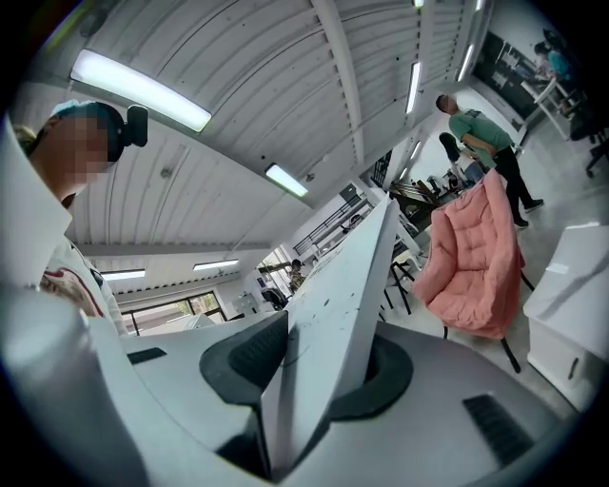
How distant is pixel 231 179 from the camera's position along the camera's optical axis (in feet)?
6.438

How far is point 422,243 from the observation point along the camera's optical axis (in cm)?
316.3

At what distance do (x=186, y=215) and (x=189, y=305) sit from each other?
10.172ft

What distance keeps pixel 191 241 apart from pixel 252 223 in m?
1.360

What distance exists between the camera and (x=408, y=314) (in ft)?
4.754

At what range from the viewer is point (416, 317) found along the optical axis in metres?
1.301

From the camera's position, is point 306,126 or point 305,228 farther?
point 305,228

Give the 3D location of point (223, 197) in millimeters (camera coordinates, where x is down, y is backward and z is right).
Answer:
(-737, -2133, -1366)

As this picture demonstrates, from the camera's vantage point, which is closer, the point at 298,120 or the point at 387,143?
the point at 298,120

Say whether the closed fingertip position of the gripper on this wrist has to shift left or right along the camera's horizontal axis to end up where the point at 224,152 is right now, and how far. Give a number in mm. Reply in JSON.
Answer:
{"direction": "left", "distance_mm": 1065}

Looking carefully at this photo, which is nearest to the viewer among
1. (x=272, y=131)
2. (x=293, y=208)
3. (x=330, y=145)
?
(x=272, y=131)

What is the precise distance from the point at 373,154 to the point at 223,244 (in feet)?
15.113

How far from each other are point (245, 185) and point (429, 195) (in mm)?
5987

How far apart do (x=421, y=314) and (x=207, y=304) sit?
16.958ft

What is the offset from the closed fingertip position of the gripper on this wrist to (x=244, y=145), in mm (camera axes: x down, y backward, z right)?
(-1370, -1543, -831)

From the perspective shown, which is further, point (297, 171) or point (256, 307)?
point (256, 307)

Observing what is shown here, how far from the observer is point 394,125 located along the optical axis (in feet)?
9.164

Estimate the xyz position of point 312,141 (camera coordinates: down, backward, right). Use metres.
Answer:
(-1.786, -2.243, 0.120)

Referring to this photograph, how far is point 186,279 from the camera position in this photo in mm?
3301

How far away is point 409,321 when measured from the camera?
1.339 metres

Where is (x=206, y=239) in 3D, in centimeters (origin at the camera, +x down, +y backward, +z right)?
(-5.5, -268.0, -207.9)

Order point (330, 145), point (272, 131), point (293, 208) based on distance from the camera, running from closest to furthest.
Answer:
point (272, 131) < point (330, 145) < point (293, 208)

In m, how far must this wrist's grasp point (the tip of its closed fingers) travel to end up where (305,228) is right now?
3.962

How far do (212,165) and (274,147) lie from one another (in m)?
0.955

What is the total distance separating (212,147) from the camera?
133.7 cm

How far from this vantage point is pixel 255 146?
5.818 feet

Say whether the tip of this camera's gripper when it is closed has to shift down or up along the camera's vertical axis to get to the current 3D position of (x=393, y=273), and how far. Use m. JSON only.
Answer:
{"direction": "down", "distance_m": 0.320}
